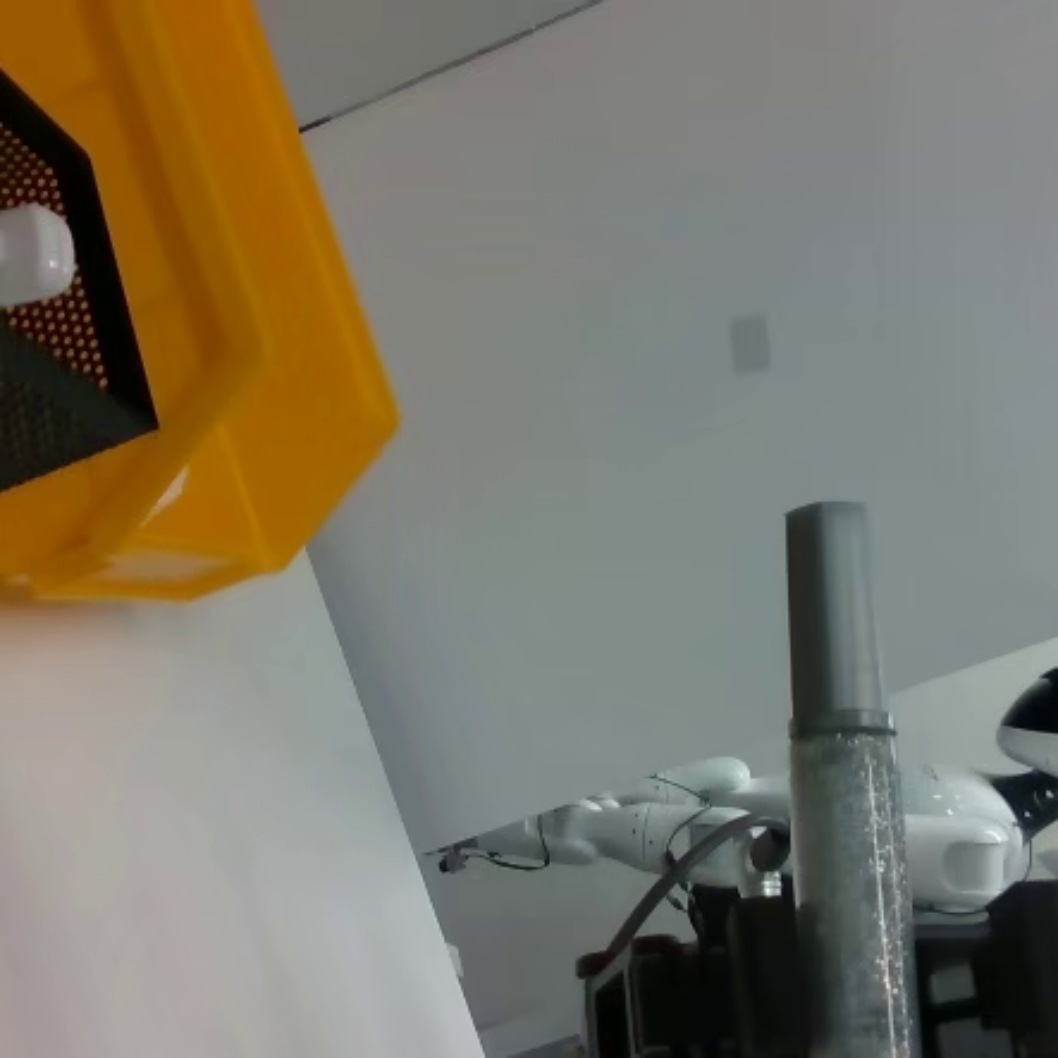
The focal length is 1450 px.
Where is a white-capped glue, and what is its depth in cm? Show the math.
Position in the image: (13, 256)
Edge pixels: (3, 210), (24, 301)
Apparent size = √((24 - 3)² + (301 - 210)²) = 93 px
Actual size ≈ 1.5 cm
Distance from the camera = focal length × actual size / apparent size = 1450 × 1.5 / 93 = 23.4 cm
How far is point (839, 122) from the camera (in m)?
0.775
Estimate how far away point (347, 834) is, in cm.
68.5
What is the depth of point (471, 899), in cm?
255.2
